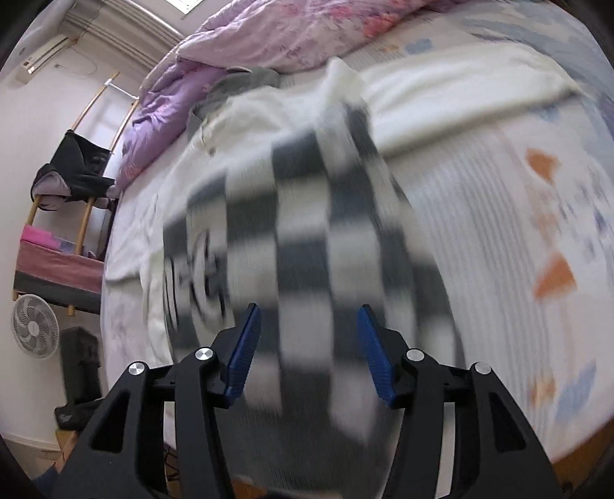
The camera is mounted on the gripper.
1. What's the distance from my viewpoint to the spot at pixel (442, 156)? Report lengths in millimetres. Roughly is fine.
233 millimetres
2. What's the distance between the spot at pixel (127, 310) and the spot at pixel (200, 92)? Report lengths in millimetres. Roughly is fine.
703 millimetres
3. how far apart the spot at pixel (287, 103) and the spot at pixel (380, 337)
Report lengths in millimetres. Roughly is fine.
429 millimetres
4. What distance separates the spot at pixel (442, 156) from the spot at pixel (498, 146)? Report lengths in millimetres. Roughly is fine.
81 millimetres
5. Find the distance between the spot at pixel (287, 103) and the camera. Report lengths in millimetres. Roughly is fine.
382 millimetres
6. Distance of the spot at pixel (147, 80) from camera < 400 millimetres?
nope
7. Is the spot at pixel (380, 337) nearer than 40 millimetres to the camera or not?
nope
